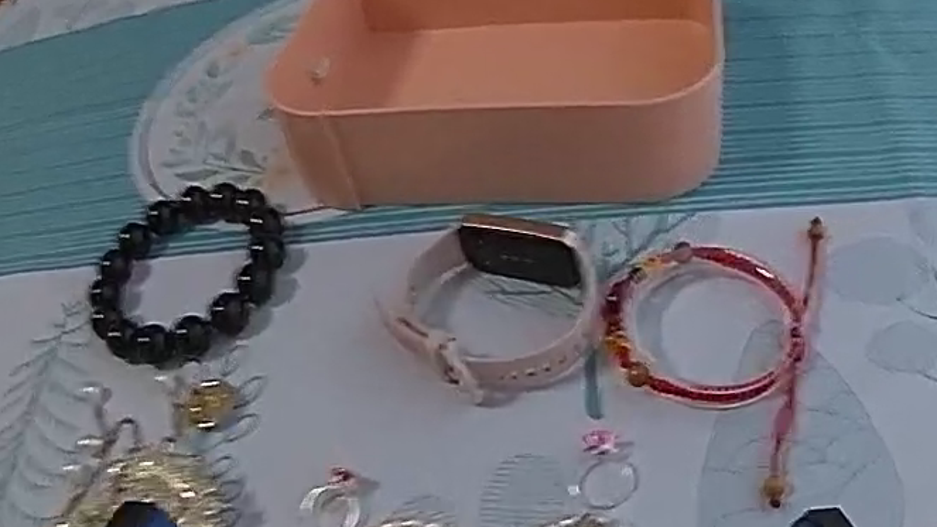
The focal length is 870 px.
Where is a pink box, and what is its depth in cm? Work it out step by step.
Position in the image: (484, 74)
Edge pixels: (267, 77), (721, 66)
Size in the image = sqrt((721 - 267)^2 + (77 - 66)^2) = 454 px
Actual size ≈ 19.0 cm
Depth = focal length * actual size / size in the image = 870 * 19.0 / 454 = 36.4 cm
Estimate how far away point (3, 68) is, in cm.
51.5
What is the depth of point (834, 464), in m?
0.230
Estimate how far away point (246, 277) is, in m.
0.312
